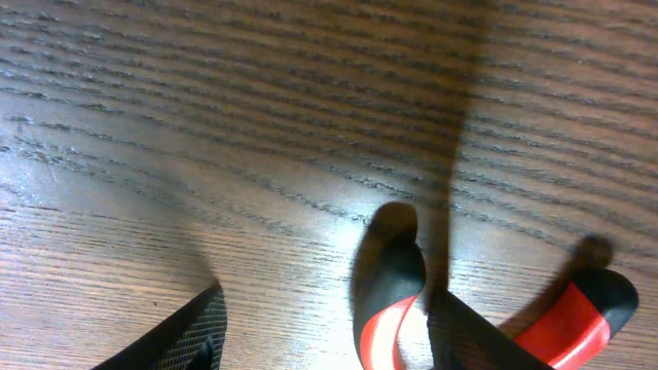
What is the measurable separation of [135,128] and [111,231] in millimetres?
32

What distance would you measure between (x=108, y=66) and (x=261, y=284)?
0.064 meters

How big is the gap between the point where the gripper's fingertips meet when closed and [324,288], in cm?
0.5

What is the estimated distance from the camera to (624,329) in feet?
0.341

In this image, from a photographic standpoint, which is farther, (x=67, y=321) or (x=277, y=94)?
(x=67, y=321)

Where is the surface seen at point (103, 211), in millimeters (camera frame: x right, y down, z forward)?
(-55, 7, 82)

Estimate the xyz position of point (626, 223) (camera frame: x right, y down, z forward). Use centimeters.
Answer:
(7.5, 1.0, 8.2)

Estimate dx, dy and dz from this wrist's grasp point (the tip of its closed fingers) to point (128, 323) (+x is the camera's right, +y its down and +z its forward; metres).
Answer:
(-0.062, 0.009, 0.009)

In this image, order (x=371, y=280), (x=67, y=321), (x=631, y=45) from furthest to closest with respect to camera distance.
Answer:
(x=67, y=321) → (x=371, y=280) → (x=631, y=45)

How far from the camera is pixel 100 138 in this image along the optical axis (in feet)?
0.234

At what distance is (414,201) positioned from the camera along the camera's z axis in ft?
0.261

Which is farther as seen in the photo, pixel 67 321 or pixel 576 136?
pixel 67 321

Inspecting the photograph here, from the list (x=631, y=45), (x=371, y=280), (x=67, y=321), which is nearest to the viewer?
(x=631, y=45)

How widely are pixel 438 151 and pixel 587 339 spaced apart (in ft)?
0.214

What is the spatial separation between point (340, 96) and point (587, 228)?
0.071 metres

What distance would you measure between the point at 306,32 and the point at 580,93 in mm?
55

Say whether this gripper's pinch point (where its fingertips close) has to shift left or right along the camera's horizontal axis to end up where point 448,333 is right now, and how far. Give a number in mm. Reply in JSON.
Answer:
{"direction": "right", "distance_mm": 29}

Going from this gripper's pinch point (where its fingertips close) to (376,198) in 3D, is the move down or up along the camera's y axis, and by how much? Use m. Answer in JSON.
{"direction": "up", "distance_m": 0.031}

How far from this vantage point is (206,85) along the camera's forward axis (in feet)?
0.214

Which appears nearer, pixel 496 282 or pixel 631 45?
pixel 631 45

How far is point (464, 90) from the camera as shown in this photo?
0.215 ft

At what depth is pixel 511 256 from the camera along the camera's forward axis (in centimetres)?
8.8

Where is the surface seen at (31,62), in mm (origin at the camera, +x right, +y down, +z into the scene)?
(-56, -23, 63)

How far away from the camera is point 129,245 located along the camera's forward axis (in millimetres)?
87

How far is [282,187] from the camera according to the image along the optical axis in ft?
0.255

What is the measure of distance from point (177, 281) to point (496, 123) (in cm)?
9.1

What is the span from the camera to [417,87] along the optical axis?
0.065 metres
